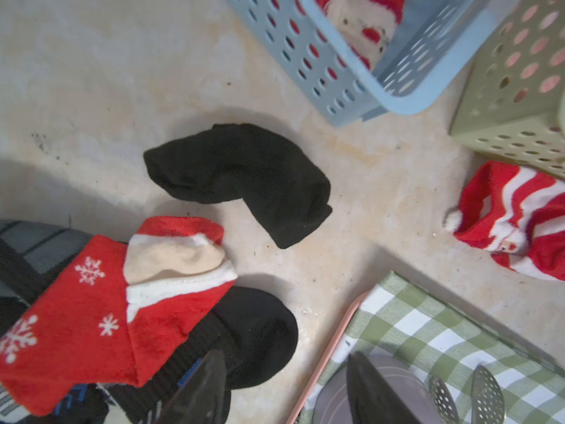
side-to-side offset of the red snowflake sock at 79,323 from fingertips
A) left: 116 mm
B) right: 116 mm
A)
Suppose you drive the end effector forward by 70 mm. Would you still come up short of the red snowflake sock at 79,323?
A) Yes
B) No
B)
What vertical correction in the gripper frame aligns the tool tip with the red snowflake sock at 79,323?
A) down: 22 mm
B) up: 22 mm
A)
